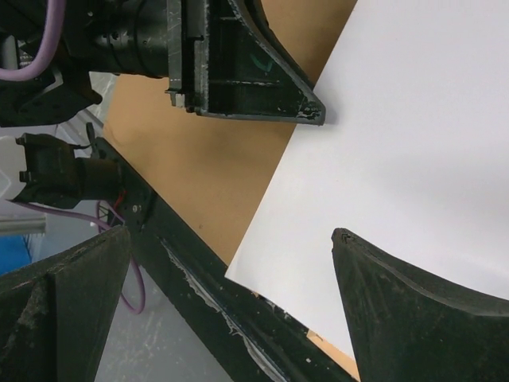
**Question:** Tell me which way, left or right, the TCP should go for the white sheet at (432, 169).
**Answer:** I'm going with right.

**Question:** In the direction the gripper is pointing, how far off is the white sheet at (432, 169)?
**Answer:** It's 3.3 inches.

